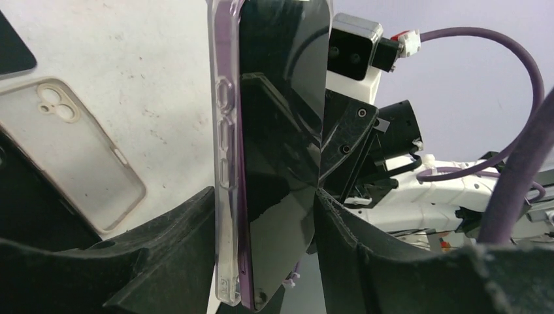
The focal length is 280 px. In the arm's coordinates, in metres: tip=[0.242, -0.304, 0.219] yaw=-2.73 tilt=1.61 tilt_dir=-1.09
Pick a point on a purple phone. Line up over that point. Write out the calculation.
Purple phone: pixel (268, 33)
Going straight down, the gripper lands at: (45, 266)
Error right in the image: about -0.068 m (measured in the arm's xy plane; from this camera angle, the point appears right of the landing spot)
Error up in the image: about 0.009 m
Image right, in the arm's axes = (cos(yaw), sin(yaw)) = (cos(-2.73), sin(-2.73)) = (-0.916, -0.400)
Image up, in the arm's axes = (-sin(yaw), cos(yaw)) = (0.400, -0.916)
Move = error right * image right + error up * image up = -0.068 * (-0.916, -0.400) + 0.009 * (0.400, -0.916) = (0.066, 0.019) m
Target = tip + move = (0.242, -0.304) + (0.066, 0.019) = (0.308, -0.285) m
Distance to move = sqrt(0.066^2 + 0.019^2) = 0.069 m
Lined up already (within 0.02 m)? 0.069 >= 0.02, so no
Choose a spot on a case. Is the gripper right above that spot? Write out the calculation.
Case: pixel (49, 123)
Going straight down, the gripper lands at: (45, 266)
Error right in the image: about -0.063 m
Error up in the image: about 0.109 m
Image right, in the arm's axes = (cos(yaw), sin(yaw)) = (cos(-2.73), sin(-2.73)) = (-0.916, -0.400)
Image up, in the arm's axes = (-sin(yaw), cos(yaw)) = (0.400, -0.916)
Move = error right * image right + error up * image up = -0.063 * (-0.916, -0.400) + 0.109 * (0.400, -0.916) = (0.101, -0.075) m
Target = tip + move = (0.242, -0.304) + (0.101, -0.075) = (0.343, -0.379) m
Distance to move = sqrt(0.101^2 + (-0.075)^2) = 0.126 m
Lined up (within 0.02 m)? 0.126 >= 0.02, so no
